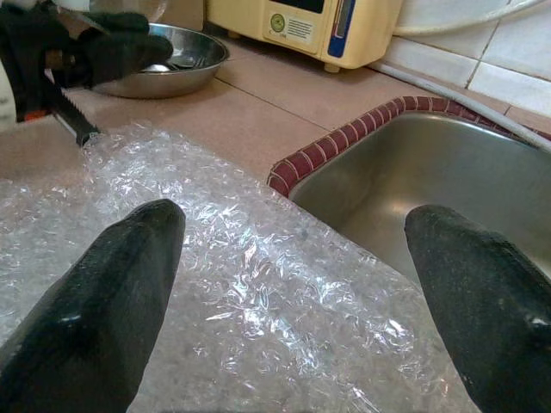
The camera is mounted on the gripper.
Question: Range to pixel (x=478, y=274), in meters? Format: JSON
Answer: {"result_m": 0.069}

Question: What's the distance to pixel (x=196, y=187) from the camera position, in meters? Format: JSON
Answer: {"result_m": 0.146}

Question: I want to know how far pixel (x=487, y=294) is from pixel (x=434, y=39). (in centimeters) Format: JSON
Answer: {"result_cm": 46.5}

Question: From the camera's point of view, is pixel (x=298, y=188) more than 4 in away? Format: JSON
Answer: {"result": true}

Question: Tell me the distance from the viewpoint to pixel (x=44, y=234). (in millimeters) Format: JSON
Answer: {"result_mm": 136}

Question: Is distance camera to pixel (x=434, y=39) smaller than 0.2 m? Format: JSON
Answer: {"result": false}

